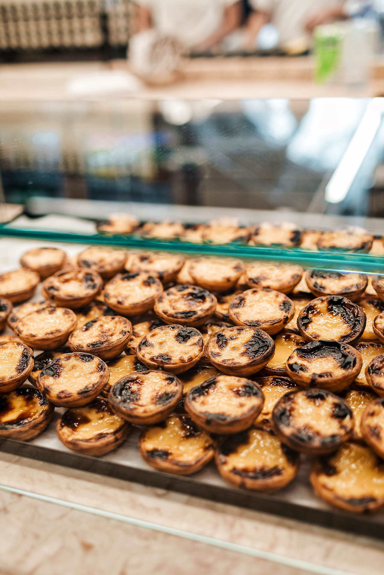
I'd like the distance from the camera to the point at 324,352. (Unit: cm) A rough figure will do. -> About 57 cm
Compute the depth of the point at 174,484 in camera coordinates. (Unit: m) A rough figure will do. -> About 0.53 m
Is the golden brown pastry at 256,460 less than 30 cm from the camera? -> No
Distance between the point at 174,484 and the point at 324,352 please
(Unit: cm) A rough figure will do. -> About 19 cm
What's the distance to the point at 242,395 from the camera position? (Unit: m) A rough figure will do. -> About 0.54 m
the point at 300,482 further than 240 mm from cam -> Yes
